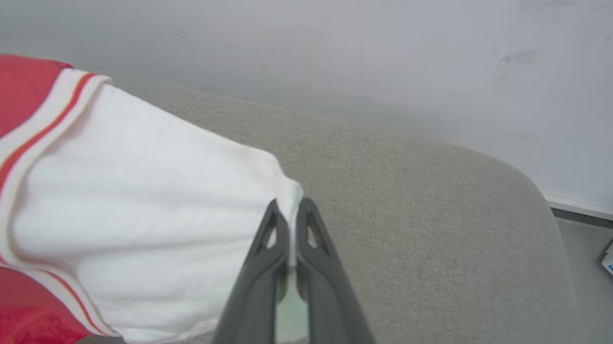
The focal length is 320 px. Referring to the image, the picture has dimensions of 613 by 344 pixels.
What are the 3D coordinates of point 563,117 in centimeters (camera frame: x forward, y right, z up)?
(52.7, 41.8, 8.9)

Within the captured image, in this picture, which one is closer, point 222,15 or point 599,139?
point 222,15

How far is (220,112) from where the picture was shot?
35.1 centimetres

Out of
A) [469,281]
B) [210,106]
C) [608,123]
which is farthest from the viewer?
[608,123]

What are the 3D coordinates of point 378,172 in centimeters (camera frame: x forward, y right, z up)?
(33.6, 7.5, -0.1)

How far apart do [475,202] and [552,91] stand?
0.935 ft

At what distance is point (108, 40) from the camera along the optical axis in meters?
0.482

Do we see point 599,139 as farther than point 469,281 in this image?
Yes

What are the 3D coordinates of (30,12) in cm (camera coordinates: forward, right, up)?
(45.1, -41.7, 24.3)

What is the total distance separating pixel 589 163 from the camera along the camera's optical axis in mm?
611

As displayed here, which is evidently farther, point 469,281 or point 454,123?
point 454,123

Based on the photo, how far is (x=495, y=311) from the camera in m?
0.274

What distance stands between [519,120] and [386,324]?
46.3 centimetres

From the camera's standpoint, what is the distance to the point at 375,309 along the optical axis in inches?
9.98

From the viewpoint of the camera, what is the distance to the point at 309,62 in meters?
0.487

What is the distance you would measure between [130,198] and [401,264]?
0.236m

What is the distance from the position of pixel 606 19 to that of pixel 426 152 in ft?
0.927

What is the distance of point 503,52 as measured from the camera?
0.446 metres

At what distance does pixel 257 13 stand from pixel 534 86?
41.8 centimetres

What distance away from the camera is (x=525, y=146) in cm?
58.9

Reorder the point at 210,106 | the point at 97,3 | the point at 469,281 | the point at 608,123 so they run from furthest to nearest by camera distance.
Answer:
1. the point at 608,123
2. the point at 97,3
3. the point at 210,106
4. the point at 469,281

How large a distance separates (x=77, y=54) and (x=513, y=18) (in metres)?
0.647

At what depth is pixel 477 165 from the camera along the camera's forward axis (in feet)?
1.252
